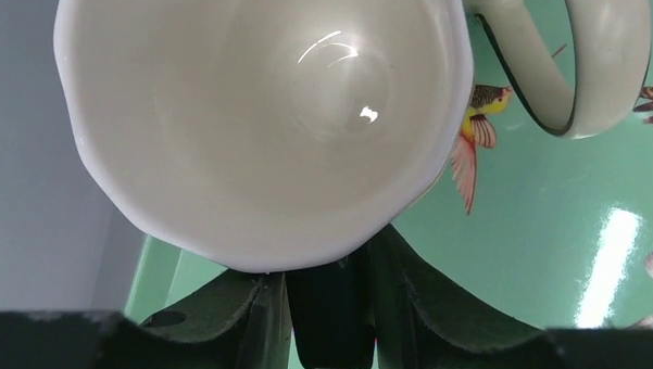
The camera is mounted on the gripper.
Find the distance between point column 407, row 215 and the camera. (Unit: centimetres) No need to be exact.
I'd say 20 centimetres.

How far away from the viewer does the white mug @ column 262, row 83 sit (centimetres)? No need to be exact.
Looks like 14 centimetres.

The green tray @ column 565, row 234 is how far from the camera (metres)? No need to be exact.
0.19 metres from the camera.

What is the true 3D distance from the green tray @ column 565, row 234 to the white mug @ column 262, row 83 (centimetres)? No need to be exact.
Estimated: 14 centimetres.

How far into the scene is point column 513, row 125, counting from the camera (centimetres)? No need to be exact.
Estimated at 19 centimetres.

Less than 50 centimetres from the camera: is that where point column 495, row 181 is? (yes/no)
yes

